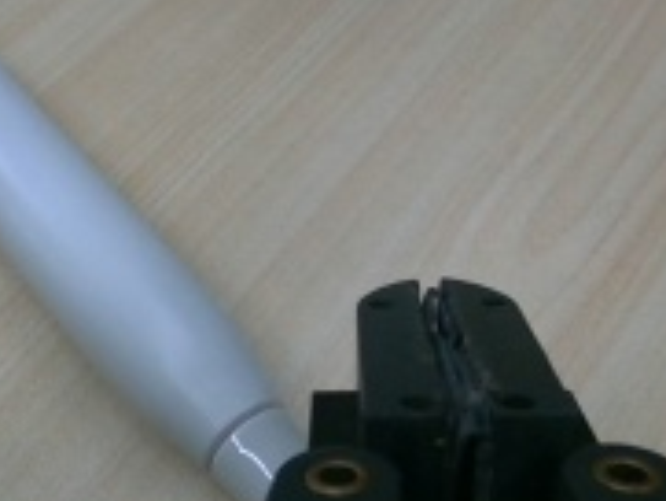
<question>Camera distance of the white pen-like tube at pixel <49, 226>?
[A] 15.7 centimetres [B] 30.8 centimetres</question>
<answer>[A]</answer>
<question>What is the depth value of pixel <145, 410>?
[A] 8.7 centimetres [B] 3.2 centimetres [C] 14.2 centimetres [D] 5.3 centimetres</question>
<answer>[C]</answer>
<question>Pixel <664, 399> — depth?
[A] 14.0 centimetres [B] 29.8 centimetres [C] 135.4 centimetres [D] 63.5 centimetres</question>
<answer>[A]</answer>
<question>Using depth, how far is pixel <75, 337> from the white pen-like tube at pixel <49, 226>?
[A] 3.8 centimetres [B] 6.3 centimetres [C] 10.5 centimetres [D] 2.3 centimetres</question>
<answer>[D]</answer>
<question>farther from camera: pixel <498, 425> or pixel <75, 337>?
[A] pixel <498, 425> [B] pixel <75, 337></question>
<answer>[B]</answer>
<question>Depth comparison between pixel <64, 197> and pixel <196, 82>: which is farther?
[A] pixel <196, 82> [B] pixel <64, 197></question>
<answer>[A]</answer>
